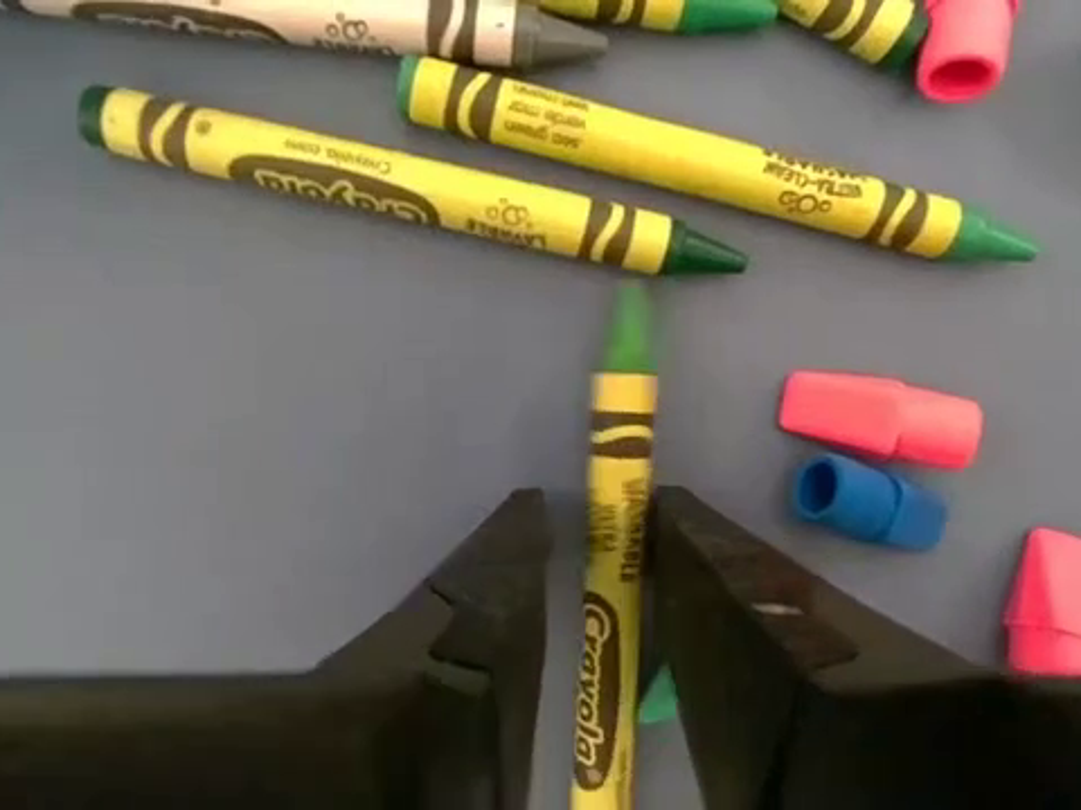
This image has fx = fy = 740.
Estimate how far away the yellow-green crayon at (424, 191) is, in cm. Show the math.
Physical size ≈ 9.1 cm
Endpoints: (80, 112), (745, 266)
Size in pixels = √((745 − 80)² + (266 − 112)²) = 683 px
Distance = focal length × physical size / size in pixels = 740 × 9.1 / 683 = 9.9 cm
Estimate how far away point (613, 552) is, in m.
0.100
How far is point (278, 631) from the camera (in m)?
0.107
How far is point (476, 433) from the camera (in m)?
0.105
